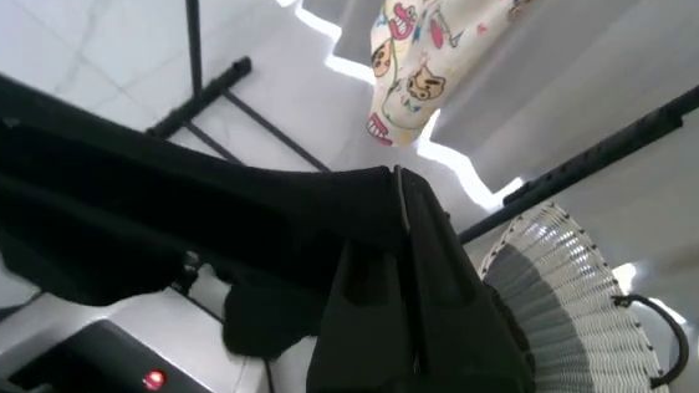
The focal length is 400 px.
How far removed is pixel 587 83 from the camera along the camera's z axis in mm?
890

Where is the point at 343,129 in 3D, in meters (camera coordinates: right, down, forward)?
(-0.016, -0.196, 1.174)

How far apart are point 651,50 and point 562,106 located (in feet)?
0.733

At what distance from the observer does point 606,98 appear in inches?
34.91

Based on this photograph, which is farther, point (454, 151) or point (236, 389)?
point (454, 151)

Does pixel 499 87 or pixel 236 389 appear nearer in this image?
pixel 236 389

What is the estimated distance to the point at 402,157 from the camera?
1.188 meters

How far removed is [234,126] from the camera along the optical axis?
1.075 metres

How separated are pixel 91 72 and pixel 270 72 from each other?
1.470ft

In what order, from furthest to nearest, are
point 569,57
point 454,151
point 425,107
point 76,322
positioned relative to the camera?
point 454,151 > point 569,57 > point 76,322 > point 425,107

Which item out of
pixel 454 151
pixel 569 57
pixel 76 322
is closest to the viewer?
pixel 76 322

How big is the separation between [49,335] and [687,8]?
1186 millimetres

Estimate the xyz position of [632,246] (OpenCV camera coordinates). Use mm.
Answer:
(857, 152, 1190)

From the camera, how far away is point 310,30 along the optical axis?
125.2cm

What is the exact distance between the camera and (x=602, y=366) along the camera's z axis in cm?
73.3

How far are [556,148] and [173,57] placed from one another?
106.1 centimetres

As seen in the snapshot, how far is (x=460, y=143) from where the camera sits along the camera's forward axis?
1.239m

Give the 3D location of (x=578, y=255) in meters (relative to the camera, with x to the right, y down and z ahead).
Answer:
(0.433, 0.111, 0.747)

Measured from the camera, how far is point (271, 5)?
4.076ft

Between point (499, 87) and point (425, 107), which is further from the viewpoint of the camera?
point (499, 87)

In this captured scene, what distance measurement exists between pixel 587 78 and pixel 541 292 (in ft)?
1.596

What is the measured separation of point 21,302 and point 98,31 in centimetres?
74.6

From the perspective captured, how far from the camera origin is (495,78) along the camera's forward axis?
40.85 inches
